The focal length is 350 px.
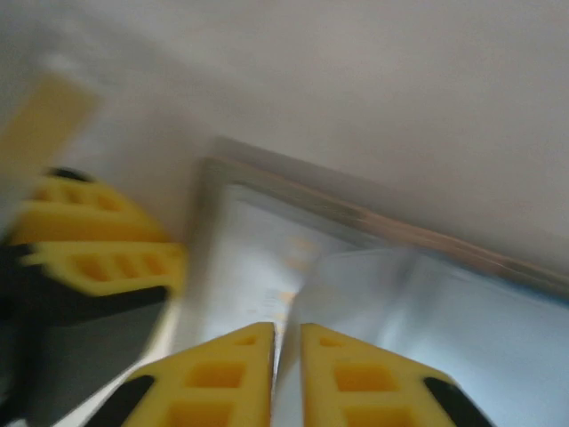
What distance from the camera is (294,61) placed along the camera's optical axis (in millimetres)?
114

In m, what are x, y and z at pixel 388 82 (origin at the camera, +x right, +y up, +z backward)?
(0.033, 0.041, -0.108)

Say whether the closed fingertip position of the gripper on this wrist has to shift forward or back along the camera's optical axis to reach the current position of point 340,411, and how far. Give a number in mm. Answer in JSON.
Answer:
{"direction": "back", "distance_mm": 39}

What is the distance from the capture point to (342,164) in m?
0.118

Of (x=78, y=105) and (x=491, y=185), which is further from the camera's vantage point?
(x=78, y=105)

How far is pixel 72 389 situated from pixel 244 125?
0.096 metres

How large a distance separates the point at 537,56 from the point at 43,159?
16.0cm

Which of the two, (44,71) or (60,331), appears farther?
(44,71)

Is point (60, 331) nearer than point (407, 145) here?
Yes

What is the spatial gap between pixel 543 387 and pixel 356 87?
11.8cm

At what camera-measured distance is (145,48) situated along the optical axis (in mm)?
126

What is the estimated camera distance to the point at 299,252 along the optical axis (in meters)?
0.126

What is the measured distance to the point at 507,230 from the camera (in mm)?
110

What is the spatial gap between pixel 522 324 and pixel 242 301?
98mm

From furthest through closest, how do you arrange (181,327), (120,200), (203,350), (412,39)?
(181,327) → (120,200) → (412,39) → (203,350)

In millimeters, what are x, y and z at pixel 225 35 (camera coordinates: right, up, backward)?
(-19, 60, -118)

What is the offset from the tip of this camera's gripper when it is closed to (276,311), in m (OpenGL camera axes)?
(-0.004, -0.004, -0.039)

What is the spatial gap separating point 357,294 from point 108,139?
0.114m

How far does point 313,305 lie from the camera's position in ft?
0.420

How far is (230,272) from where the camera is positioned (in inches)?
5.36

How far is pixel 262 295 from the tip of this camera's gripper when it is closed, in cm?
4.1

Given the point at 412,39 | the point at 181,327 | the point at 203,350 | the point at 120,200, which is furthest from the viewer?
the point at 181,327

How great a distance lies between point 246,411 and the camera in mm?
54

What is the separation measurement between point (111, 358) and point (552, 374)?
0.142 metres

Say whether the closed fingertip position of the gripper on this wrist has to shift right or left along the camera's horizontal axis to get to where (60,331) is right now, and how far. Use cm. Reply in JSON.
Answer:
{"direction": "left", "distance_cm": 5.2}

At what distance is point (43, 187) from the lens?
105mm

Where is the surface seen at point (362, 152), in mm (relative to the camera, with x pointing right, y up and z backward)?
(26, 20, -115)
